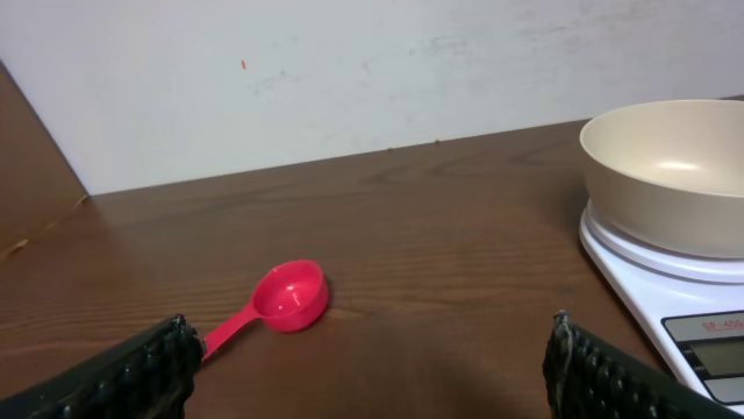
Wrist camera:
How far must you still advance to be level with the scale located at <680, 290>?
Around 13.8 cm.
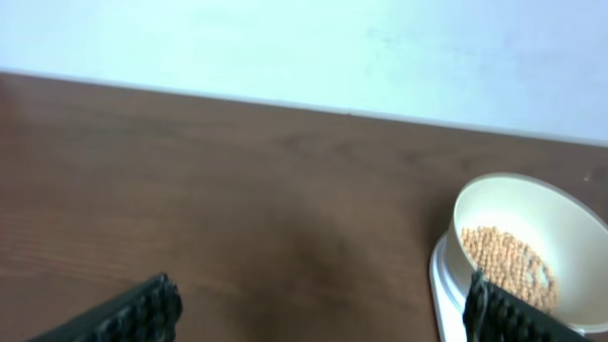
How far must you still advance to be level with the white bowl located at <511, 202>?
Around 25.9 cm.
